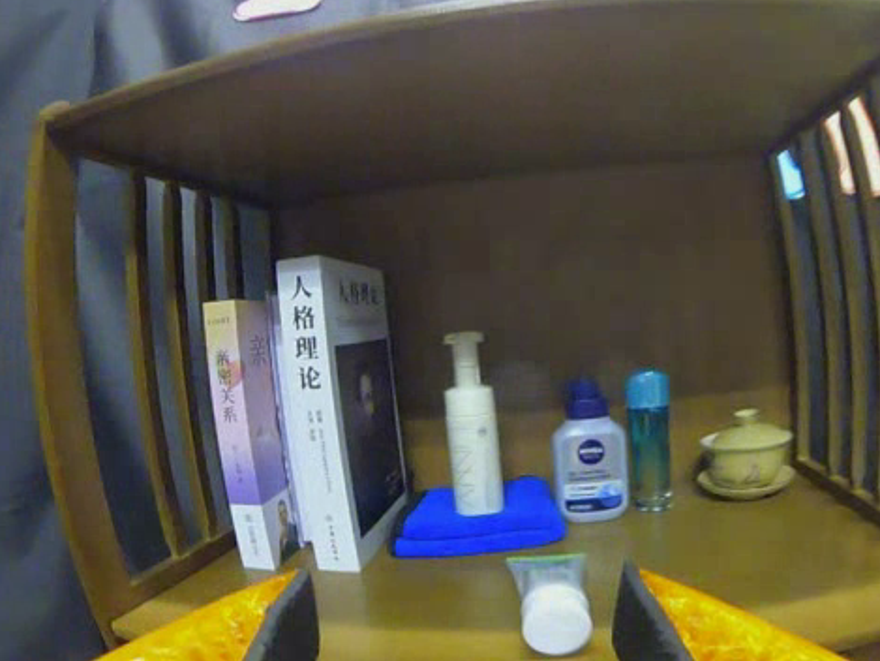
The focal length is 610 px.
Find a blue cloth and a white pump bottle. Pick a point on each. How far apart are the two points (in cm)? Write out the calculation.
Blue cloth: pixel (438, 534), depth ≈ 46.0 cm
White pump bottle: pixel (471, 434), depth ≈ 51.9 cm
Offset in the image plane ≈ 8.6 cm
Depth offset = 51.9 - 46.0 = 5.9 cm
Straight-line distance = sqrt(offset in the image plane^2 + depth offset^2) = sqrt(8.6^2 + 5.9^2) = 10.4 cm
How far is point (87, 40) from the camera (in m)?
1.00
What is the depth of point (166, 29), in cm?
117.1
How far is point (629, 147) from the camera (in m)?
0.53
